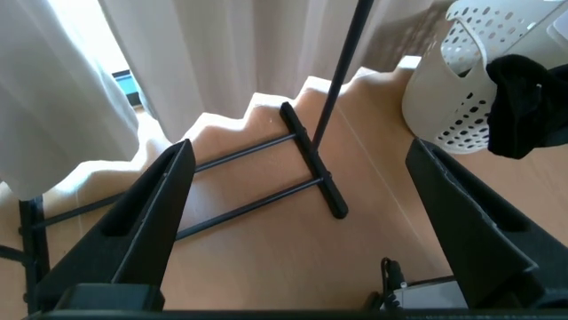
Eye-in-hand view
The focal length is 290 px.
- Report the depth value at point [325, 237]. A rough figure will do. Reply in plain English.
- The distance between the lens and point [325, 237] is 79 centimeters.
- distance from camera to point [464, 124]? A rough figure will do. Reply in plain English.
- Point [464, 124] lies at roughly 78 centimeters from the camera.
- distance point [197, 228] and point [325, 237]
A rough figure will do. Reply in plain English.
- The distance of point [197, 228] from point [325, 237] is about 34 centimeters.
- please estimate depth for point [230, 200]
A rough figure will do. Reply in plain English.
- Relative to the camera, point [230, 200] sits at a depth of 82 centimeters.
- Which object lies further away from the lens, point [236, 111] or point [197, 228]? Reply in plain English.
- Checking point [236, 111] against point [197, 228], the farther from the camera turns out to be point [236, 111].
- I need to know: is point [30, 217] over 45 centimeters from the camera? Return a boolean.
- true
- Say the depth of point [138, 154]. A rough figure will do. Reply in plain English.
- Along the camera's viewing axis, point [138, 154] is 86 centimeters out.
